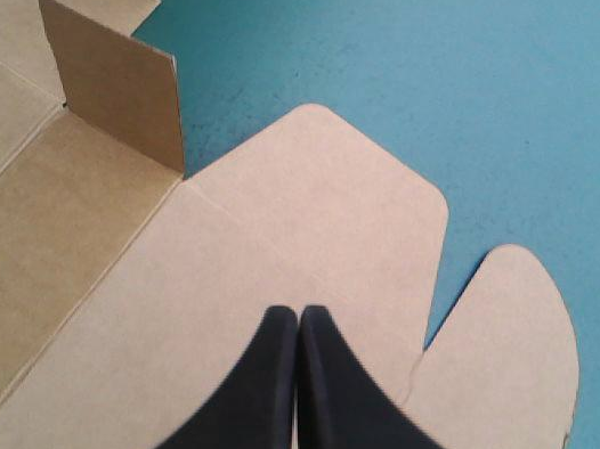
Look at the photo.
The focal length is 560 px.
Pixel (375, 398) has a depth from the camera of 3in.
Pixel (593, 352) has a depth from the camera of 15in.
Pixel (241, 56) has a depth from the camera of 15in.
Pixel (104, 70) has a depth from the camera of 12in.
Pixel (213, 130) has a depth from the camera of 15in.
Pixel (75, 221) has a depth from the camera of 13in.
